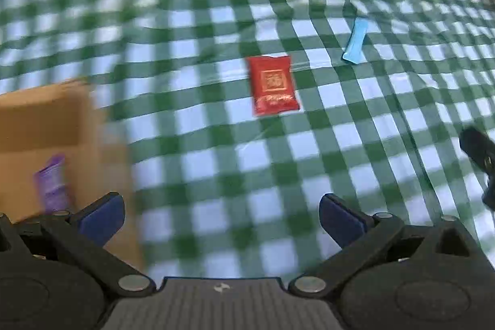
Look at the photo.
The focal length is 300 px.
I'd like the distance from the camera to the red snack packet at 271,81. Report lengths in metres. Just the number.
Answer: 0.381
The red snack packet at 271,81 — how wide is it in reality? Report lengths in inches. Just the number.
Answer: 2.2
